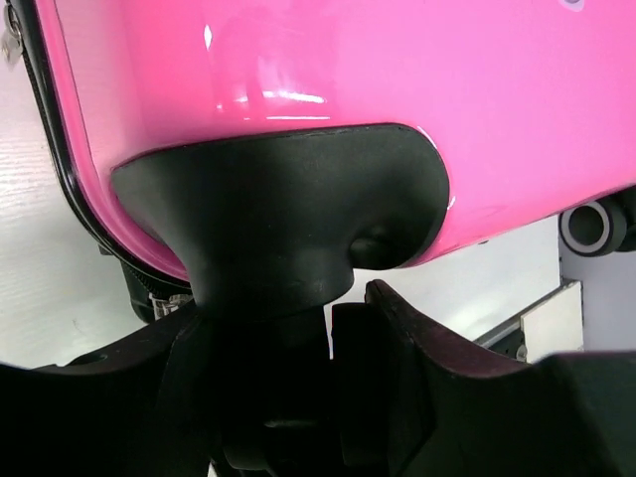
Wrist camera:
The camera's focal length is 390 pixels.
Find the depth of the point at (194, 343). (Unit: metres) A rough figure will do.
0.10 m

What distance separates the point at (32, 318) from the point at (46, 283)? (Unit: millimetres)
23 mm

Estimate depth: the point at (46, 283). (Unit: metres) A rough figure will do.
0.25 m

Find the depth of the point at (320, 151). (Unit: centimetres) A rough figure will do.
9 cm

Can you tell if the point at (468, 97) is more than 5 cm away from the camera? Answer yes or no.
yes

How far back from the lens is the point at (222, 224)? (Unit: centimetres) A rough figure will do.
9 cm

